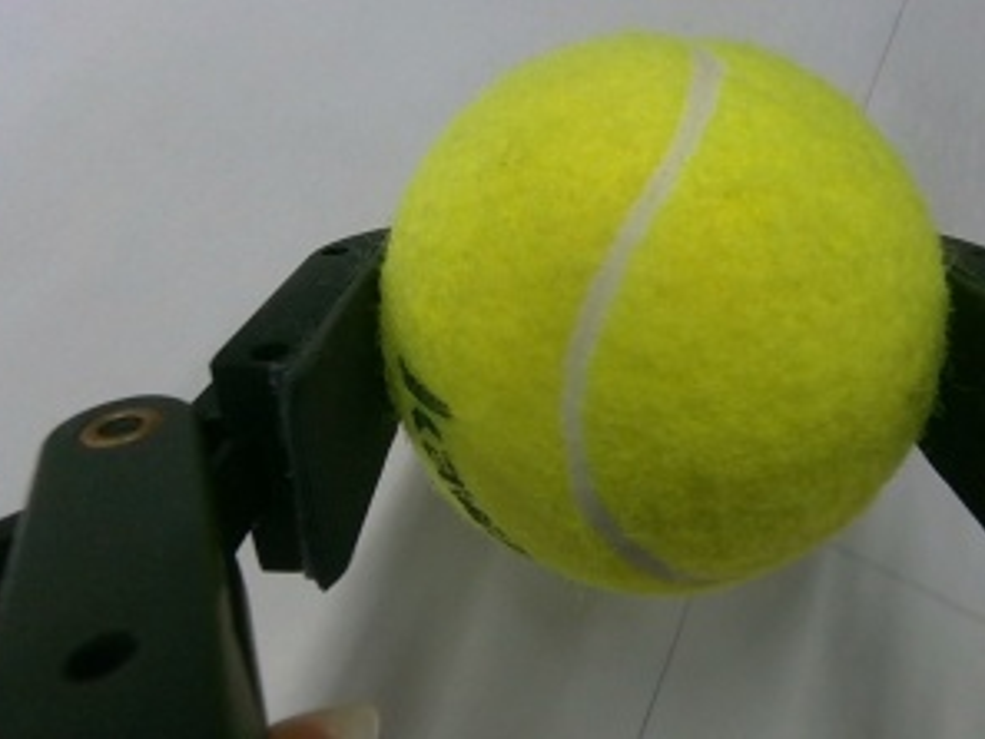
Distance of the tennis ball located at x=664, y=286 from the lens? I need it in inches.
2.2 inches

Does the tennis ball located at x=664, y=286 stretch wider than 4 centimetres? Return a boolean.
true

